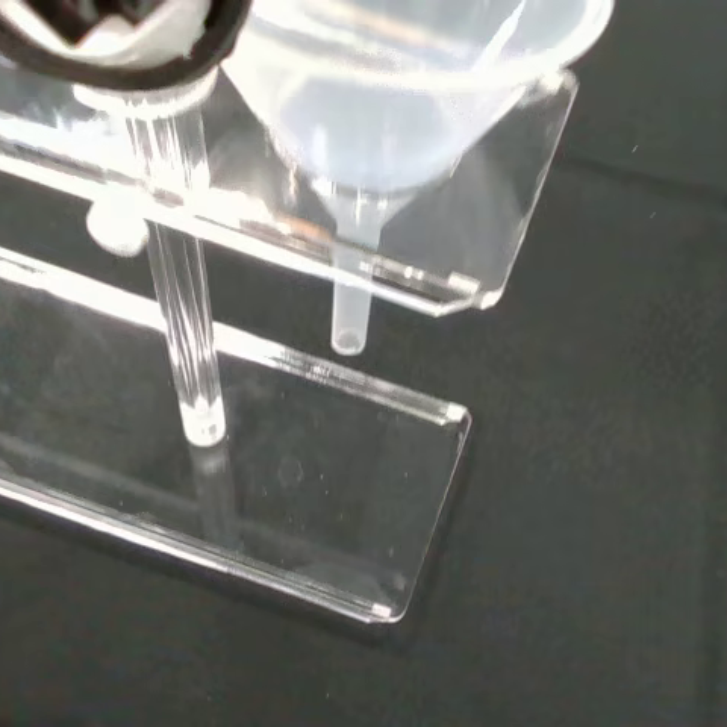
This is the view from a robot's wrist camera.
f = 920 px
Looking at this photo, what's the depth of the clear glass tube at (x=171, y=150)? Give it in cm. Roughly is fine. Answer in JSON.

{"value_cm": 20}

